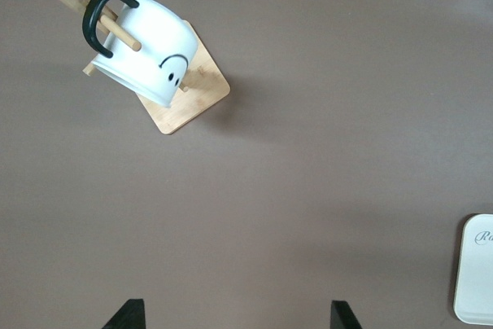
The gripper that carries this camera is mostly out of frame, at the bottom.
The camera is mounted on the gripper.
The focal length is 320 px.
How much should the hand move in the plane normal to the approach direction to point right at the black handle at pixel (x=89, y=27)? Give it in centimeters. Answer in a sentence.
The in-plane displacement from the gripper axis to the black handle at pixel (x=89, y=27) amounts to 14.9 cm left and 21.2 cm up.
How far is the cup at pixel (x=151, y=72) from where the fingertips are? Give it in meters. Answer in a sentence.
From the fingertips, the distance to the cup at pixel (x=151, y=72) comes to 0.277 m.
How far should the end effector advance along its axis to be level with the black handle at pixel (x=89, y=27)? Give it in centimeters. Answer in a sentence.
Depth-wise, along the approach, the black handle at pixel (x=89, y=27) lies in front of the fingers by 15.1 cm.
